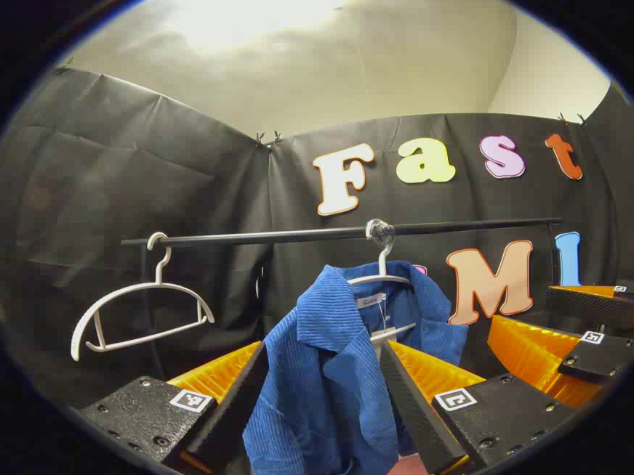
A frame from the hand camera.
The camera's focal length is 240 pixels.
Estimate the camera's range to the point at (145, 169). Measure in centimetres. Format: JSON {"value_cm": 54.7}
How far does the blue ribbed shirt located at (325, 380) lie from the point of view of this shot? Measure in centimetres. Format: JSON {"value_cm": 19.6}
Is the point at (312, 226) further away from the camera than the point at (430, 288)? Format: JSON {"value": true}
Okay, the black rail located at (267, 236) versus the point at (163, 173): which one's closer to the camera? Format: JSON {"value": "black rail located at (267, 236)"}
